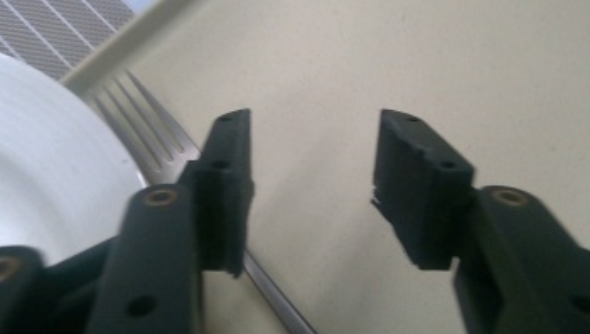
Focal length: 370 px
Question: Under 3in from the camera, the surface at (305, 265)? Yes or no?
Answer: no

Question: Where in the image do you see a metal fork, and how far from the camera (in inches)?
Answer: (140, 120), 6.2in

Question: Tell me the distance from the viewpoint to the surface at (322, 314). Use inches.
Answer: roughly 5.6in

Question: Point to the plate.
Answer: (10, 157)

